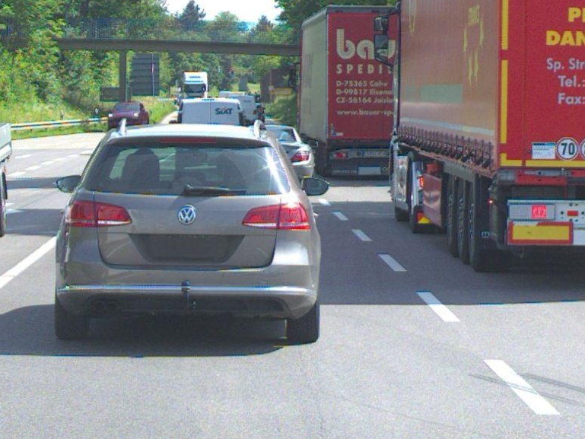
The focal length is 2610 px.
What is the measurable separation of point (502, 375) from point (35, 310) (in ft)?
18.3

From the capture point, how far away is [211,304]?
16.1 m

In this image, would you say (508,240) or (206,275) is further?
(508,240)

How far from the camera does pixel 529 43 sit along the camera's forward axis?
70.4 feet

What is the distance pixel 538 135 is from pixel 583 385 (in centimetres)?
669

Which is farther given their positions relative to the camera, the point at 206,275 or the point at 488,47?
the point at 488,47

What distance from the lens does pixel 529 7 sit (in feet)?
70.2

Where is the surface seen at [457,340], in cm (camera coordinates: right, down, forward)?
(115, 83, 1809)

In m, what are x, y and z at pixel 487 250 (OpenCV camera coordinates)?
(1.99, 0.31, 26.63)

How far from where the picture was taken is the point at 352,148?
5855 cm

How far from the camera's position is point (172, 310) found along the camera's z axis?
16.2 metres

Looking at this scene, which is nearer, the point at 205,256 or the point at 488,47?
the point at 205,256

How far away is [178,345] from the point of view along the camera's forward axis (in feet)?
57.1

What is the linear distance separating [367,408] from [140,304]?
2682mm

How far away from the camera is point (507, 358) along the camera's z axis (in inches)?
658

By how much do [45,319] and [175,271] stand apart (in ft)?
11.4

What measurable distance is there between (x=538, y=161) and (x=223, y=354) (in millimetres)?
6128

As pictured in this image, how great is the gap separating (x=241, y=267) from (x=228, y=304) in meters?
0.26

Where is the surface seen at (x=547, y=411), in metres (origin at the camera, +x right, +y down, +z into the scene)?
(1.35, 1.01, 13.83)

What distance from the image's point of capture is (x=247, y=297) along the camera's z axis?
16065mm

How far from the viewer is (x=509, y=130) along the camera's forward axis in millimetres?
23374
